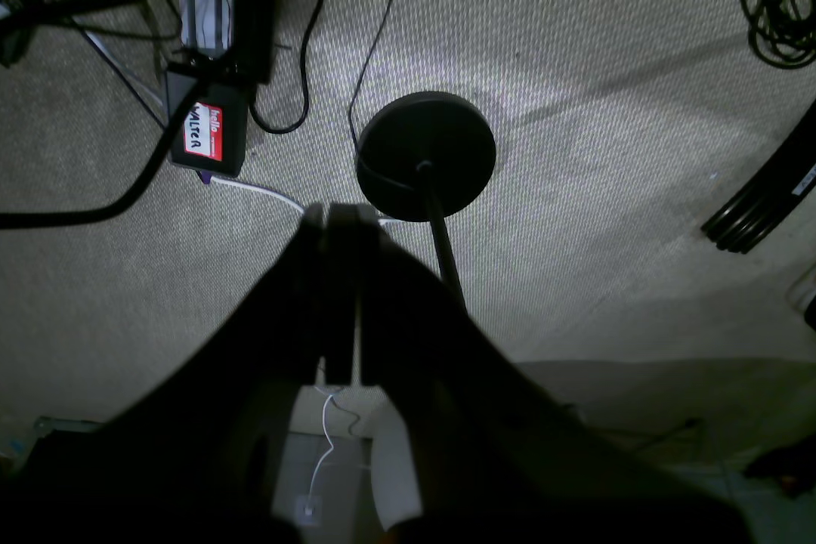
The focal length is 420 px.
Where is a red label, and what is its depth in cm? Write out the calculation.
Pixel: (207, 136)
Edge pixels: (202, 157), (204, 104)
Apparent size = sqrt((204 - 202)^2 + (157 - 104)^2) = 53 px
True size: about 6.9 cm
Distance = focal length * true size / apparent size = 420 * 6.9 / 53 = 54.7 cm
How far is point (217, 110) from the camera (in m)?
0.51
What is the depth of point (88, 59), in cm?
54.4
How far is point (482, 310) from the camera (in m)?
0.92
